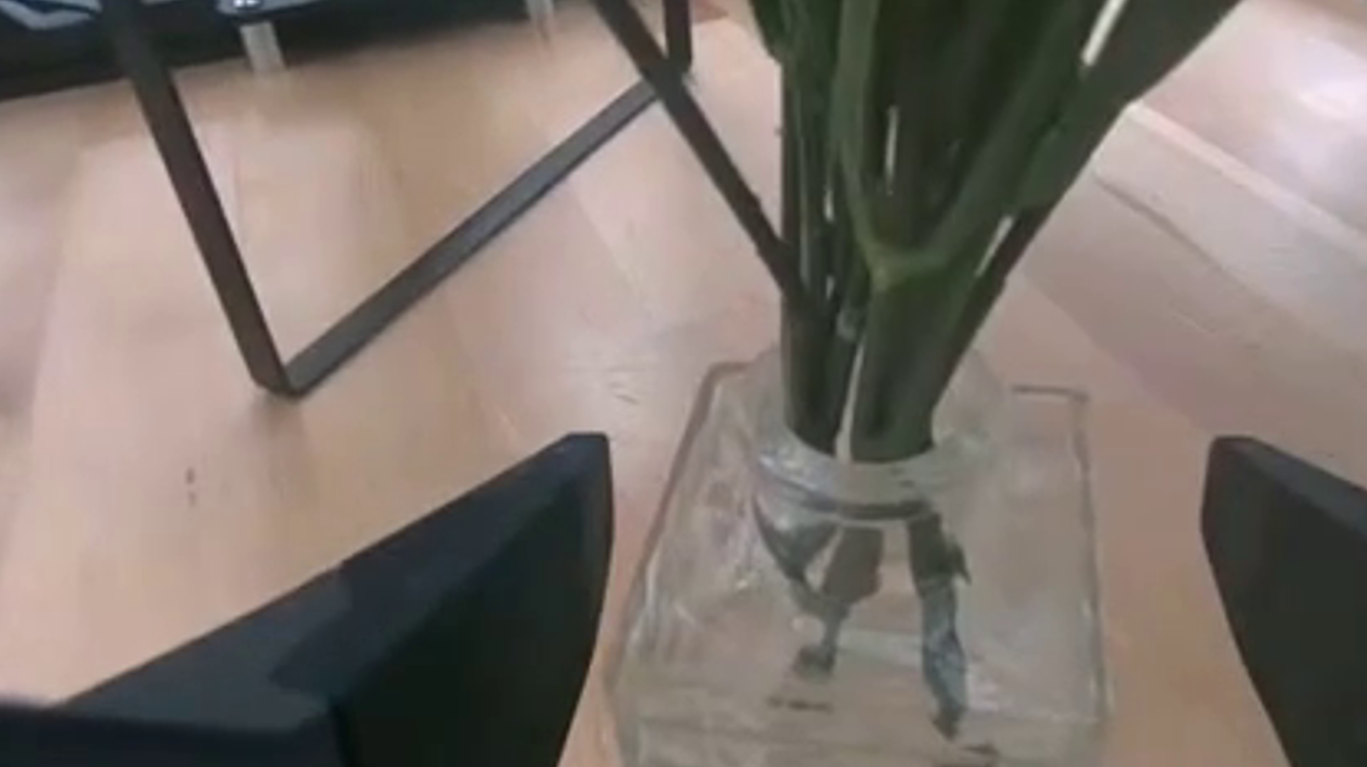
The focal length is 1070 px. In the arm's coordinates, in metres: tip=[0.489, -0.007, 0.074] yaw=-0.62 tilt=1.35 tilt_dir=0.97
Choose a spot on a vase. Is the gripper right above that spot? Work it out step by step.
Vase: at (861, 692)
Going straight down, the gripper lands at: (926, 490)
Offset right in the picture ≈ -0.008 m
Offset up in the picture ≈ -0.011 m
Picture right, in the arm's axes = (cos(yaw), sin(yaw)) = (cos(-0.62), sin(-0.62)) = (0.814, -0.581)
Picture up, in the arm's axes = (-sin(yaw), cos(yaw)) = (0.581, 0.814)
Move = offset right · picture right + offset up · picture up = -0.008 · (0.814, -0.581) + (-0.011) · (0.581, 0.814) = (-0.013, -0.004) m
Target = tip + move = (0.489, -0.007) + (-0.013, -0.004) = (0.476, -0.011) m
Length of the move = √((-0.013)² + (-0.004)²) = 0.014 m
Lined up (within 0.02 m)? 0.014 < 0.02, so yes
